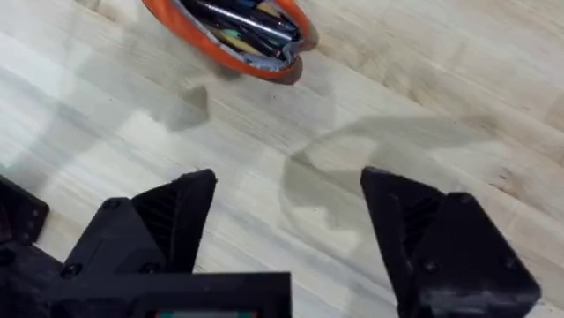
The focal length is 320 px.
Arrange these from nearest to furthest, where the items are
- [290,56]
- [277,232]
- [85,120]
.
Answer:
[290,56], [277,232], [85,120]

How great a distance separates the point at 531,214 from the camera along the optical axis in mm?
380

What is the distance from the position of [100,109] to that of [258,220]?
275mm

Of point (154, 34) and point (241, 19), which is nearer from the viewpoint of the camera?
point (241, 19)

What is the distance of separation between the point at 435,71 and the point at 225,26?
257 millimetres

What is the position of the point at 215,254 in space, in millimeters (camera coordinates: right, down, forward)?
(-98, 140, 450)

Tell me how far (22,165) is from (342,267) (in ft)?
1.628

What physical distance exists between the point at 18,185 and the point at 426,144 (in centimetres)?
59.2

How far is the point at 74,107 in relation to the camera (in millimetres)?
466

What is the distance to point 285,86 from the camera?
1.358 ft

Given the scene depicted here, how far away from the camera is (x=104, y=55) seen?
1.480 feet

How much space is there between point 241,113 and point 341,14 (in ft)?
0.575

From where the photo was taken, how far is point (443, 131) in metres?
0.388

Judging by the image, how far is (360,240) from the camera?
1.363ft

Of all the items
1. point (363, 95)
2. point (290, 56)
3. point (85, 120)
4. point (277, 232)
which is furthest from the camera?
point (85, 120)

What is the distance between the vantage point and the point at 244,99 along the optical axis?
0.424 meters

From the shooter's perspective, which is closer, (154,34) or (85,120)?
(154,34)

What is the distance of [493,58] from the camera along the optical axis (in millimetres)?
372

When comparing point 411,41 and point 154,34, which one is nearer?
point 411,41

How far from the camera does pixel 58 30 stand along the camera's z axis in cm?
45.9

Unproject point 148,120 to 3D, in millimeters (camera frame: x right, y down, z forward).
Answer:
(-191, -47, 449)

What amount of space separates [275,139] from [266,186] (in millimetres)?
65

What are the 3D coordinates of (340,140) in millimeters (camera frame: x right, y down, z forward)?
(69, -17, 409)
